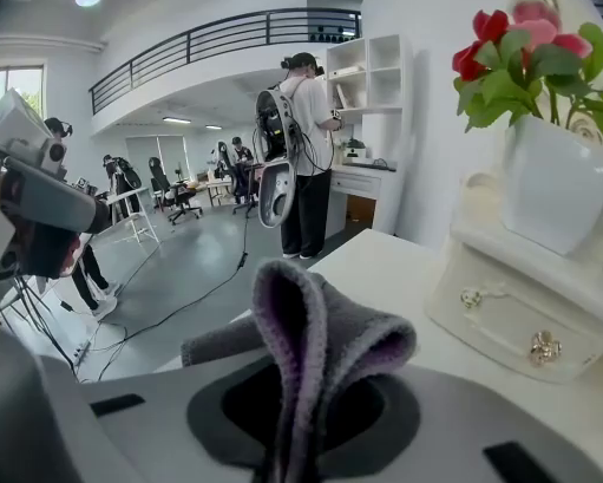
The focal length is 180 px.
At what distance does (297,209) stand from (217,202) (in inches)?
105.74

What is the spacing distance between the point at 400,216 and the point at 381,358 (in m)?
1.87

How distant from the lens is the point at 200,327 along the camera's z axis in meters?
1.02

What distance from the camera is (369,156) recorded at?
7.518ft

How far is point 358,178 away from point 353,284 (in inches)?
47.30

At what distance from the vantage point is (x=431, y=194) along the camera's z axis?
46.44 inches

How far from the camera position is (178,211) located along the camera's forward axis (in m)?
2.80

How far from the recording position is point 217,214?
2939 millimetres

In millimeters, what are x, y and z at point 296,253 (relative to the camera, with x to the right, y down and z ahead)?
(-44, 107, 1621)

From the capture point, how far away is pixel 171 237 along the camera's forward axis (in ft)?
7.26

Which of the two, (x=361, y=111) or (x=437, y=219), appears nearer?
(x=437, y=219)

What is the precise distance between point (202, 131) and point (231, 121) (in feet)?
2.79

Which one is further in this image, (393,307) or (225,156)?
(225,156)

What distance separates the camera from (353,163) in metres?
1.72

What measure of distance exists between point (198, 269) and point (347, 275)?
174.1cm

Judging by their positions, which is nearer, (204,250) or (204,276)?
(204,276)

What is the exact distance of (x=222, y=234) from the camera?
220.7cm

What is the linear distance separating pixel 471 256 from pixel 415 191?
5.283 feet

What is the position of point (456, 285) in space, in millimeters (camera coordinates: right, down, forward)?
(113, 30, 102)

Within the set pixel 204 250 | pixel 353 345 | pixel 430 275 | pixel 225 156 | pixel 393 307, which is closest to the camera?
pixel 353 345

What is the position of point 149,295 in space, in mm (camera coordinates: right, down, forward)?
(-1341, 447, 1245)

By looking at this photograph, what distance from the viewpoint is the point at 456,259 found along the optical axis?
0.10 m

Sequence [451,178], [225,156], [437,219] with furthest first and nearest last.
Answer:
[225,156] → [437,219] → [451,178]
